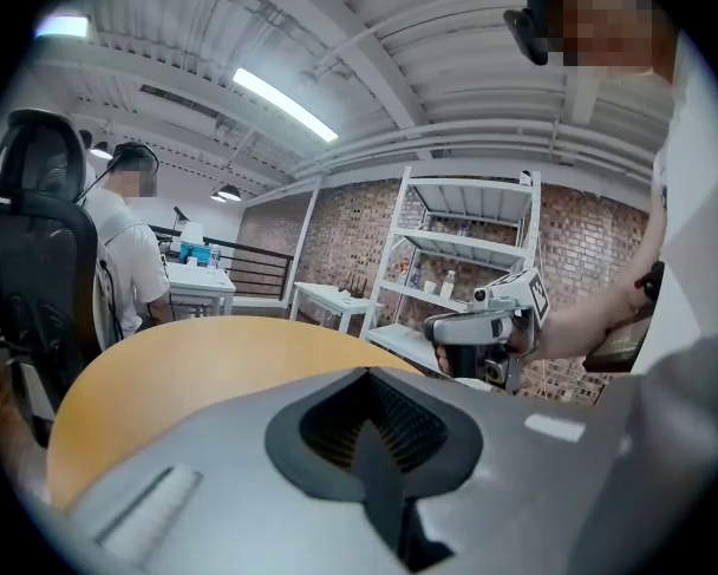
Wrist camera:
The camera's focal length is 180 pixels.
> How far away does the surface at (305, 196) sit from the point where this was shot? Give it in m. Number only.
2.872
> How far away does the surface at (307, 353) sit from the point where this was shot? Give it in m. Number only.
0.491
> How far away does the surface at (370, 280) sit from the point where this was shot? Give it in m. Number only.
1.795
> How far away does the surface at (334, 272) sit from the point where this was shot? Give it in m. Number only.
2.163
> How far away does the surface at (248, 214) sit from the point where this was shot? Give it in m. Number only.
4.480
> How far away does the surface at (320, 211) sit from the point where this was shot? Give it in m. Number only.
2.546
